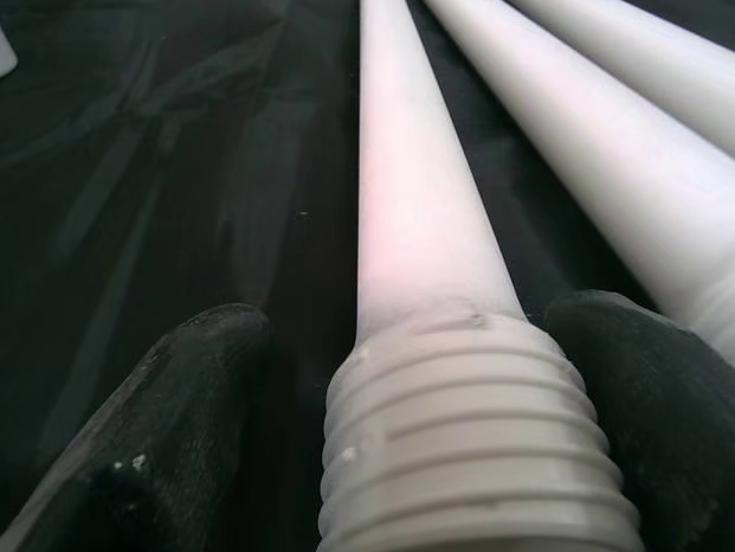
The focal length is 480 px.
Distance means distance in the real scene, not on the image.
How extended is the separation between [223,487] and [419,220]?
2.58 inches

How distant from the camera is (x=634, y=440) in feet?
0.21

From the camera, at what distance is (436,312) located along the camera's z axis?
0.08m

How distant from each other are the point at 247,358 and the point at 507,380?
42 millimetres

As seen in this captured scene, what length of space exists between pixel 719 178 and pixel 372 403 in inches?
3.54

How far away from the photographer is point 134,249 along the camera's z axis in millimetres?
140

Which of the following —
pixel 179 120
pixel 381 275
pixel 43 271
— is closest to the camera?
pixel 381 275

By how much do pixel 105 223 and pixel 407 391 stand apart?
0.408 feet

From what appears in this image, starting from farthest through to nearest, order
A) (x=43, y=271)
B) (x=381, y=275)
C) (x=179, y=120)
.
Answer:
(x=179, y=120), (x=43, y=271), (x=381, y=275)

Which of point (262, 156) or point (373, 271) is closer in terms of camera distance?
point (373, 271)

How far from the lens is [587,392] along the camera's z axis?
0.251ft

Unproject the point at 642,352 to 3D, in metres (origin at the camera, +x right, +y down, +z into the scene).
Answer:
(0.039, 0.011, 0.068)

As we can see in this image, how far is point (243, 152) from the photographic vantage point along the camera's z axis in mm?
173

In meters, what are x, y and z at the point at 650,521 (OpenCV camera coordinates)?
(0.038, 0.033, 0.064)

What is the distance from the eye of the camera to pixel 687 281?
9.3 cm

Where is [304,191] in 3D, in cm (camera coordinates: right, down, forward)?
(-2.0, -2.7, 15.5)

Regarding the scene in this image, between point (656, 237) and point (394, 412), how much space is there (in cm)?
7.5

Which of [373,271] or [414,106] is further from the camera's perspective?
[414,106]

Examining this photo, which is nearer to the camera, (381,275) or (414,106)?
(381,275)

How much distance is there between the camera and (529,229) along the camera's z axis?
0.14 metres

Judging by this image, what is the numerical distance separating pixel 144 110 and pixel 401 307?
0.17 metres

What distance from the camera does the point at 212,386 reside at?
0.226 feet

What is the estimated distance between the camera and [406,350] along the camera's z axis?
2.86 inches
